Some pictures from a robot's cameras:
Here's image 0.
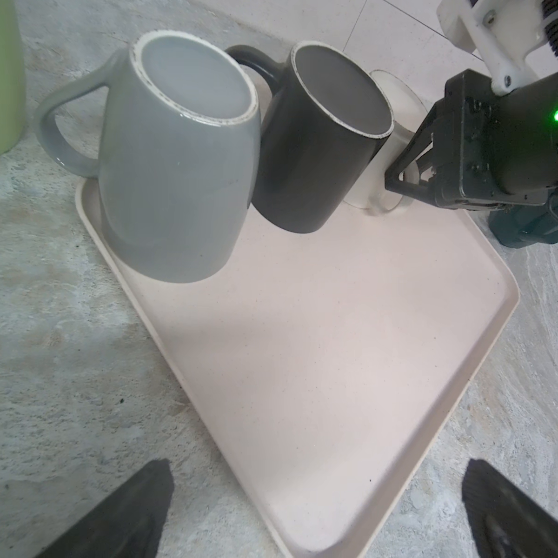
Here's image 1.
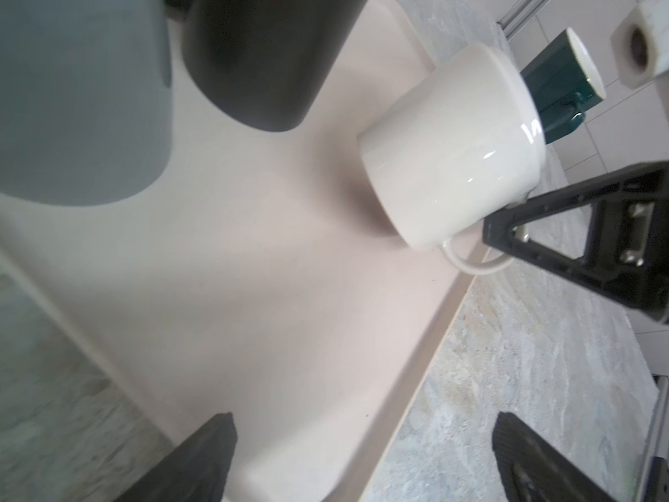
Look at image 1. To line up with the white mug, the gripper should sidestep right.
